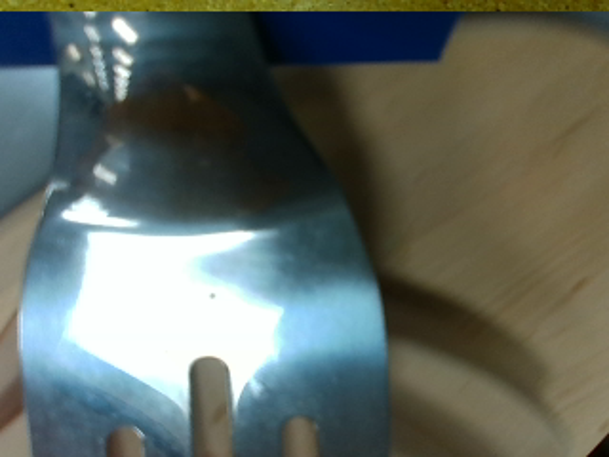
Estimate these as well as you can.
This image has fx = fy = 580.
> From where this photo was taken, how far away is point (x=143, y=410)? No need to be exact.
8 cm
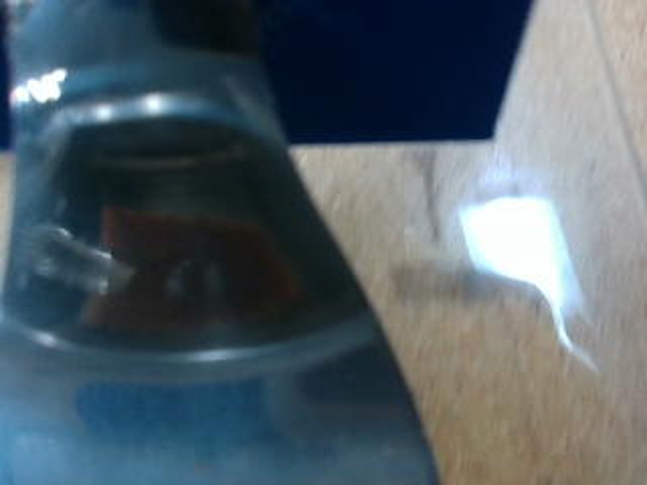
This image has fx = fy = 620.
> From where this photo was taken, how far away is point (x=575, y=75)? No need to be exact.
20 cm
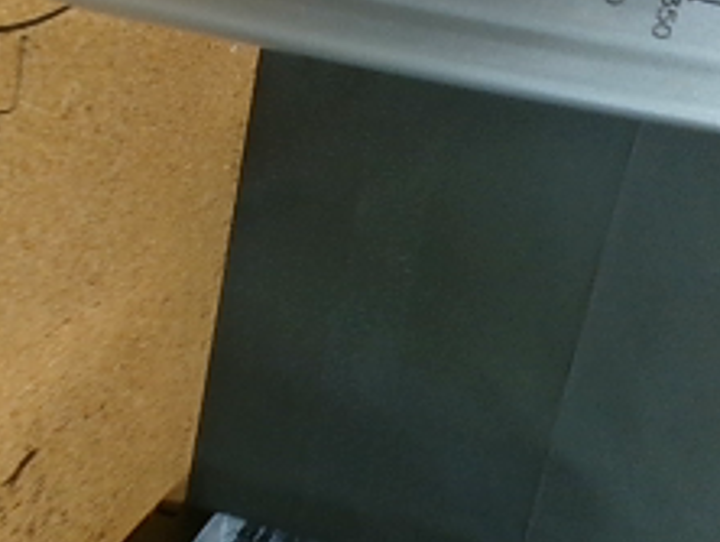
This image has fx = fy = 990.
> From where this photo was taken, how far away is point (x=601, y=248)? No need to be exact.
49 cm
